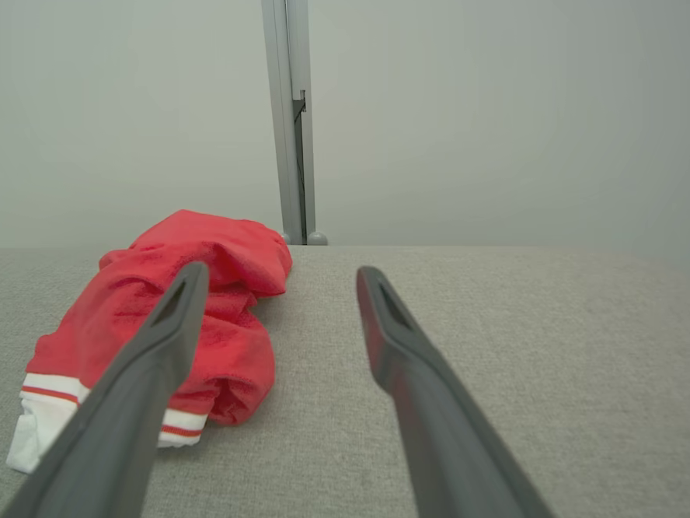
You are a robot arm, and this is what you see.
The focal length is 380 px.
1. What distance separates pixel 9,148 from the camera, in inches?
Depth: 25.8 inches.
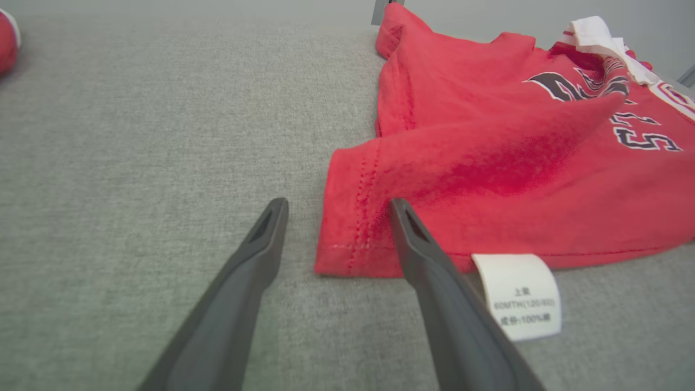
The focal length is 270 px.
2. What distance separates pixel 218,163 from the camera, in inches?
Depth: 4.9 inches.
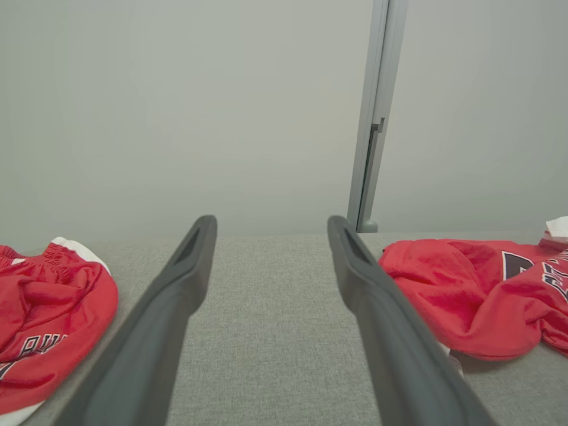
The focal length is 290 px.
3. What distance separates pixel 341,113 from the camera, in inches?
Depth: 25.0 inches.
